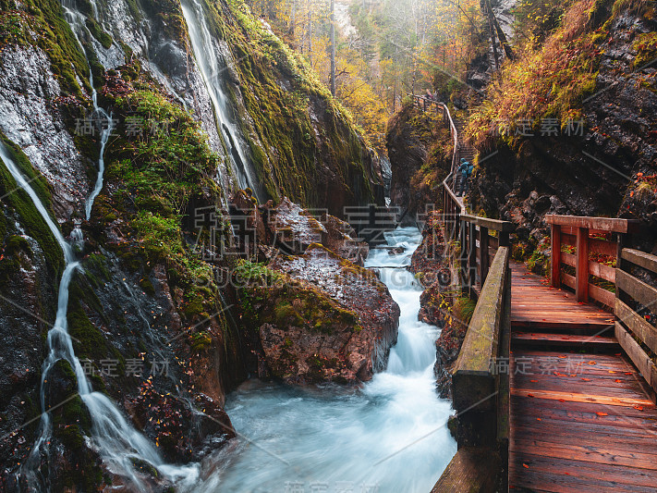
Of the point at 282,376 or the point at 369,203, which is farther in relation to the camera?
the point at 369,203

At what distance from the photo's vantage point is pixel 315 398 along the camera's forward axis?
21.7 feet

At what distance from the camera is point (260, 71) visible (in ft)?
47.2

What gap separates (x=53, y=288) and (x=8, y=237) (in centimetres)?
68

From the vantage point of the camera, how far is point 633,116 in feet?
21.7

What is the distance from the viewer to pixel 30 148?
504cm

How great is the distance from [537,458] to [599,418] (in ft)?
2.82

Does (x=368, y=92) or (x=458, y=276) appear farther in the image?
(x=368, y=92)

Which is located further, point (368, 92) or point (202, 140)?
point (368, 92)

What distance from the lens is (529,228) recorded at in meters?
9.36

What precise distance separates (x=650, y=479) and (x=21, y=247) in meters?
5.67

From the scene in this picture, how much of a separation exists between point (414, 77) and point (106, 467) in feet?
104

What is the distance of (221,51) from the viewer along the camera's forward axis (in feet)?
39.4

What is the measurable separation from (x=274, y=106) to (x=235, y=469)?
12.0 metres

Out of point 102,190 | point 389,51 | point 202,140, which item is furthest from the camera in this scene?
point 389,51

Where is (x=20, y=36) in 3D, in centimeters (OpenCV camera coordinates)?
(-437, -298, 557)

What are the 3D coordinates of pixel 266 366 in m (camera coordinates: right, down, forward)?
(-1.08, 2.10, 6.83)

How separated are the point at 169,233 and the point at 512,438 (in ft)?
17.3

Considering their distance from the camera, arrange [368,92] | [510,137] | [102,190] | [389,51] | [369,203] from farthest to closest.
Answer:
[389,51]
[368,92]
[369,203]
[510,137]
[102,190]

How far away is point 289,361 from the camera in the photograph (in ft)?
22.1

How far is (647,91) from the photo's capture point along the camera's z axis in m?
6.51

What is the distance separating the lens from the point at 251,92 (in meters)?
13.1

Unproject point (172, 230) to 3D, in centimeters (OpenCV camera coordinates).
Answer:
(-244, -25, 613)
